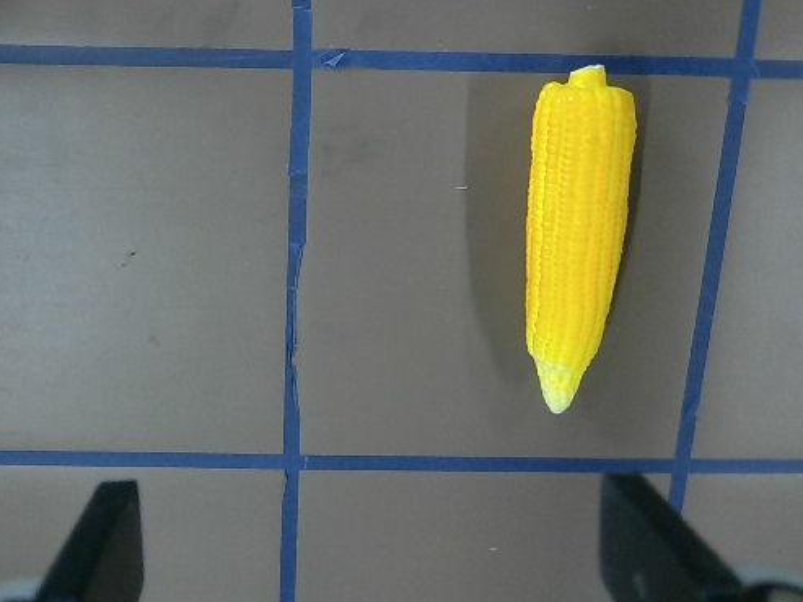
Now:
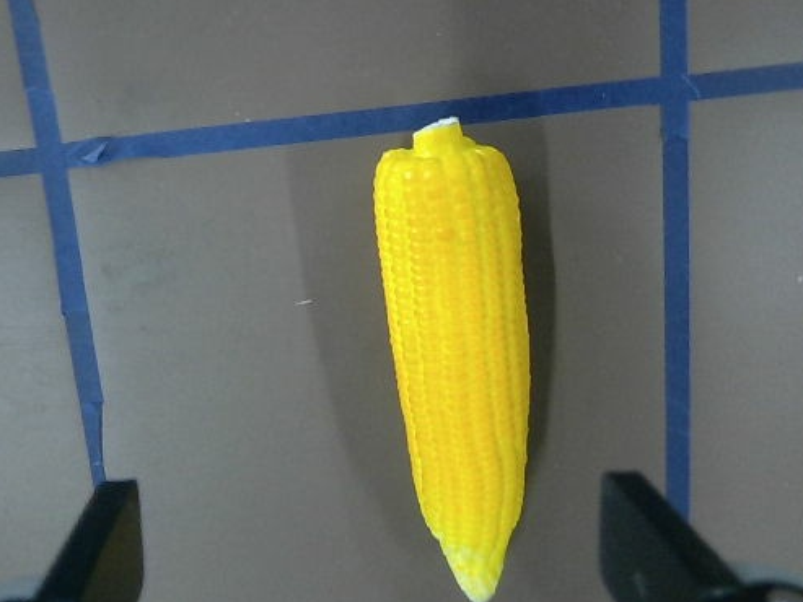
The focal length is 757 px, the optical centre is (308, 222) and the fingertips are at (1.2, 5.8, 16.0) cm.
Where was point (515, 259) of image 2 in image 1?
[629, 166]
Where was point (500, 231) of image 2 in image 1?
[625, 144]
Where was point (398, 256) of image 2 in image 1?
[552, 153]
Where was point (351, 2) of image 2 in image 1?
out of view
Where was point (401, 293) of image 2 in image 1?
[549, 180]
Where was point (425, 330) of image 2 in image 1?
[563, 206]
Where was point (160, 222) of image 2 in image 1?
[371, 115]
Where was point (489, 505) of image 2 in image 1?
[583, 335]
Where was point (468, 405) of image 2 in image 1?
[584, 261]
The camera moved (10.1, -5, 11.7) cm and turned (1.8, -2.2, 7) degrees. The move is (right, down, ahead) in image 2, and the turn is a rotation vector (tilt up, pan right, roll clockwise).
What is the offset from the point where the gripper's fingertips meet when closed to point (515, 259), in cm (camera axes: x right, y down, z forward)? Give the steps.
In image 1: (629, 166)
Lens distortion: small
Corrected for the turn = (629, 166) rotated by (-1.8, 2.2, -7) degrees = (655, 148)
Parallax in x = 655 − 515 = 140 px
Pixels from centre = 655 − 308 = 347 px
Depth = (focal length × move right − pixels from centre × move ahead) / parallax = (757 × 10.1 − 347 × 11.7) / 140 = (7645.7 − 4059.9) / 140 = 3585.8 / 140 = 25.6 cm
Right of the camera = (x − centre x) × depth / focal length = (515 − 308) × 25.6 / 757 = 7.0 cm
Down from the camera = (y − centre y) × depth / focal length = (259 − 222) × 25.6 / 757 = 1.3 cm
From the fingertips = (right, down, depth) − fingertips = (7.0, 1.3, 25.6) − (1.2, 5.8, 16.0) = (5.8, -4.5, 9.6) cm
Is that point where the fingertips would close? no
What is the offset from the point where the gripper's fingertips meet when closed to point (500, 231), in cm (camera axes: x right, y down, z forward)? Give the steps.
In image 1: (625, 144)
Lens distortion: small
Corrected for the turn = (625, 144) rotated by (-1.8, 2.2, -7) degrees = (648, 127)
Parallax in x = 648 − 500 = 148 px
Pixels from centre = 648 − 308 = 340 px
Depth = (focal length × move right − pixels from centre × move ahead) / parallax = (757 × 10.1 − 340 × 11.7) / 148 = (7645.7 − 3978) / 148 = 3667.7 / 148 = 24.8 cm
Right of the camera = (x − centre x) × depth / focal length = (500 − 308) × 24.8 / 757 = 6.3 cm
Down from the camera = (y − centre y) × depth / focal length = (231 − 222) × 24.8 / 757 = 0.3 cm
From the fingertips = (right, down, depth) − fingertips = (6.3, 0.3, 24.8) − (1.2, 5.8, 16.0) = (5.1, -5.5, 8.8) cm
Is that point where the fingertips would close? no
